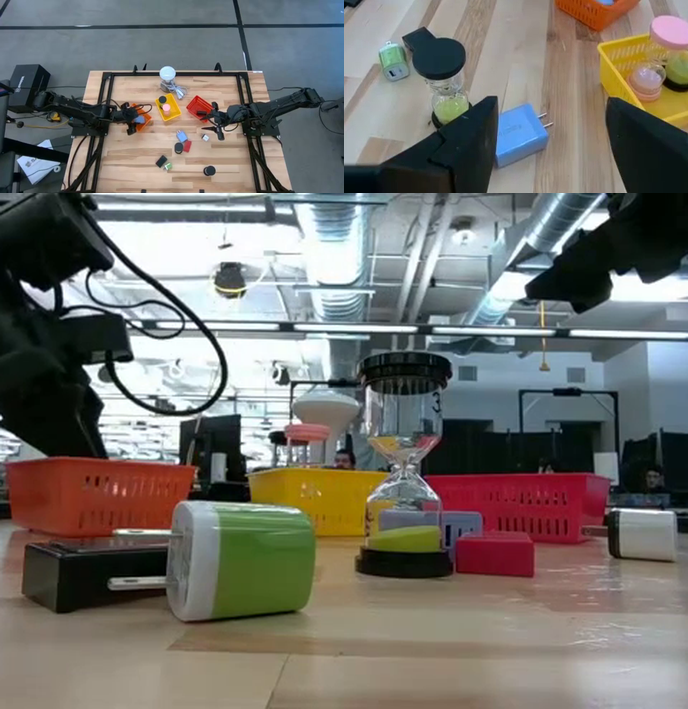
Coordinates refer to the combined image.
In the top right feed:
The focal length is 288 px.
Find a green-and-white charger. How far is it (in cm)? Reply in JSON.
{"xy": [393, 60], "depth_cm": 33.8}
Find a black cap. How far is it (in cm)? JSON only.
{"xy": [439, 58], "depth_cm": 25.1}
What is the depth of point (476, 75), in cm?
36.7
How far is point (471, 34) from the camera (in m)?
0.42
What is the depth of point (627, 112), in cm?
9.0
